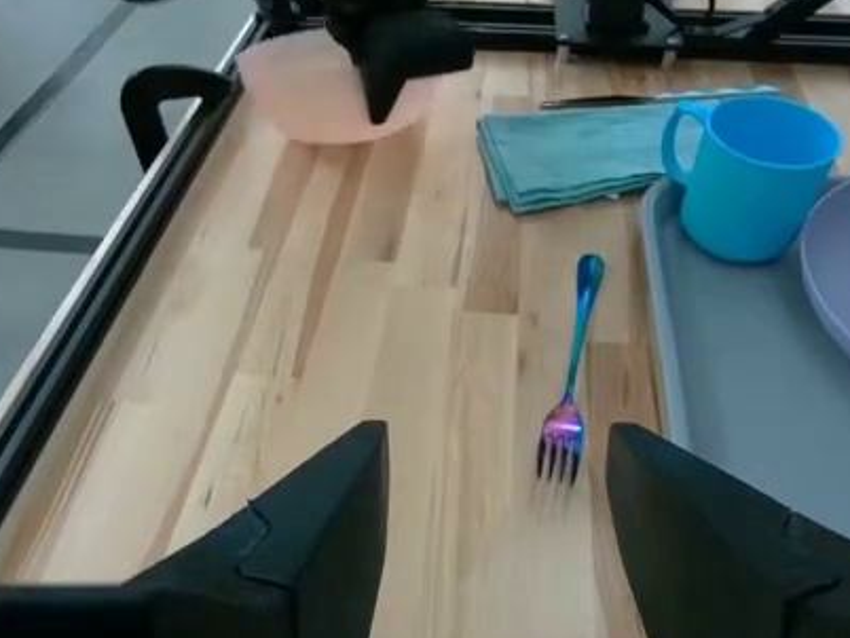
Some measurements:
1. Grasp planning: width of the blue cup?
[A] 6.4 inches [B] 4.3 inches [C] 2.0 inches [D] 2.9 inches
B
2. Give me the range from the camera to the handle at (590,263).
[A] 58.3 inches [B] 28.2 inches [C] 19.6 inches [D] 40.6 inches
C
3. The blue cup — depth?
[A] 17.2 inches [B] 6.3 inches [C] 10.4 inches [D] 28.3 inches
A
